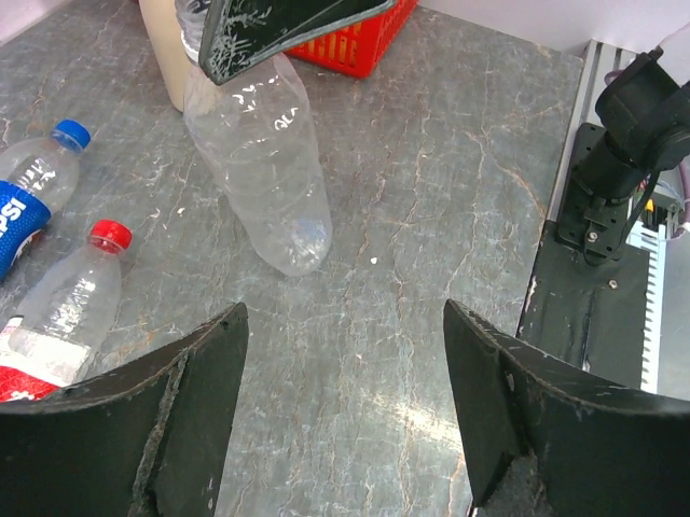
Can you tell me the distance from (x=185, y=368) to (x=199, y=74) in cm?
13.9

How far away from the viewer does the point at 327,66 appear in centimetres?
55.2

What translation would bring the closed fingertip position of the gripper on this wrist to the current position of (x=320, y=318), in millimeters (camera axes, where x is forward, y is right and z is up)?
(235, -26, -34)

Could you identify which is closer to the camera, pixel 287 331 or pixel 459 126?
pixel 287 331

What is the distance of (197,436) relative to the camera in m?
0.099

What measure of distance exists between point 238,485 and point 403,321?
189 mm

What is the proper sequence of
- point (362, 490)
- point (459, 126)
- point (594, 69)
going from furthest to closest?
1. point (594, 69)
2. point (459, 126)
3. point (362, 490)

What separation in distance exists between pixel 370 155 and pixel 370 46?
0.136 metres

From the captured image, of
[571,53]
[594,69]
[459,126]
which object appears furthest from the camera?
[571,53]

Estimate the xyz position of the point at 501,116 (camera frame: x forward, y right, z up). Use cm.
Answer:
(54.3, 19.4, 18.5)

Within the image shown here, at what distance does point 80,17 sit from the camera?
1.890 feet

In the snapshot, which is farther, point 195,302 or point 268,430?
point 195,302

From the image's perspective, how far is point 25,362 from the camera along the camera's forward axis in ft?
0.940

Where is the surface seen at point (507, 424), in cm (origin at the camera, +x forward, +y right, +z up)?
(9.2, 3.4, -3.6)

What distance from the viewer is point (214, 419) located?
0.110 meters

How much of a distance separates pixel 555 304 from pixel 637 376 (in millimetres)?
92

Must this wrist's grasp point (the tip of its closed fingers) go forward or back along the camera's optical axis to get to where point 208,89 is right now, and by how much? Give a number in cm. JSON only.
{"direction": "forward", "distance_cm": 3.5}

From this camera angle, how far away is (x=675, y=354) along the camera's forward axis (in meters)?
0.393

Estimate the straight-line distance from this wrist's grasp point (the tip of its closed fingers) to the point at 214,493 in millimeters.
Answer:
67

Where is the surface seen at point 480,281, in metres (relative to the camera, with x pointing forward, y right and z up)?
(0.417, 0.127, -0.022)

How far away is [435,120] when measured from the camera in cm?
52.9

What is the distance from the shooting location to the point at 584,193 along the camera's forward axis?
472mm

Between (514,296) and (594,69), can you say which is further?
(594,69)

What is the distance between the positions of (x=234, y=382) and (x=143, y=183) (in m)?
0.381

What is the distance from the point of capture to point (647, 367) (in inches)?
15.10

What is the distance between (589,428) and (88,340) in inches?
13.93

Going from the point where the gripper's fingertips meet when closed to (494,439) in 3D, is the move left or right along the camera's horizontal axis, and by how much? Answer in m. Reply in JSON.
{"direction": "right", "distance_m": 0.036}
